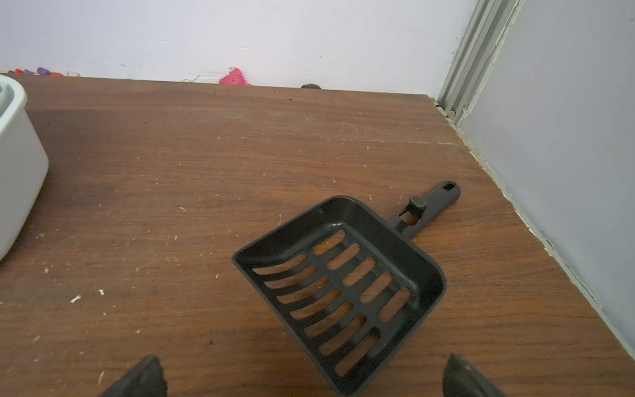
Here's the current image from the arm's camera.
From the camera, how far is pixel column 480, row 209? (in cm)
About 28.6 centimeters
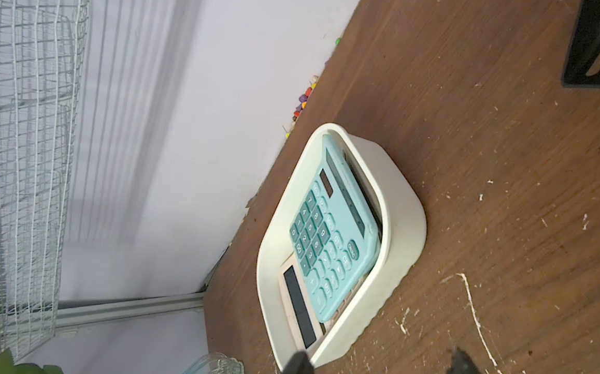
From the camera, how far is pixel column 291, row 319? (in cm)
About 43.0 centimeters
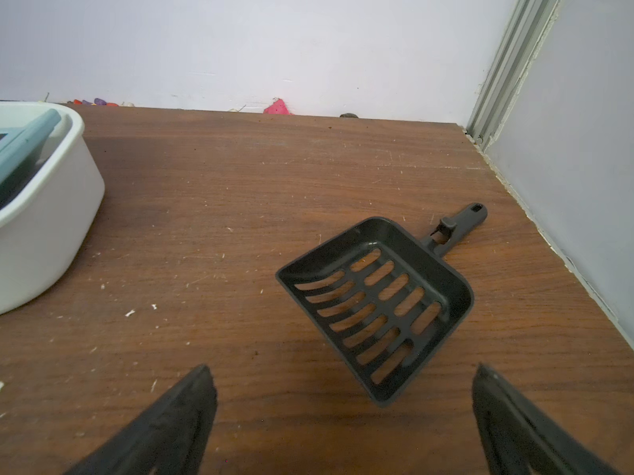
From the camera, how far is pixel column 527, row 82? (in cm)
About 34.9 centimeters
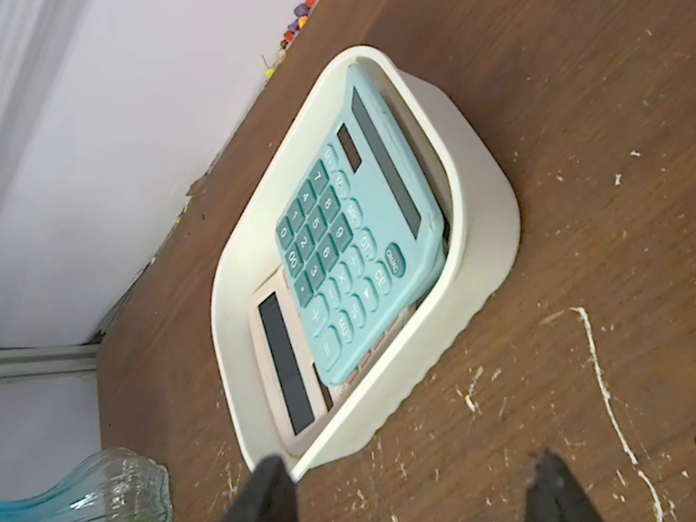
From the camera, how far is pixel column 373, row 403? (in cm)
About 35.7 centimeters
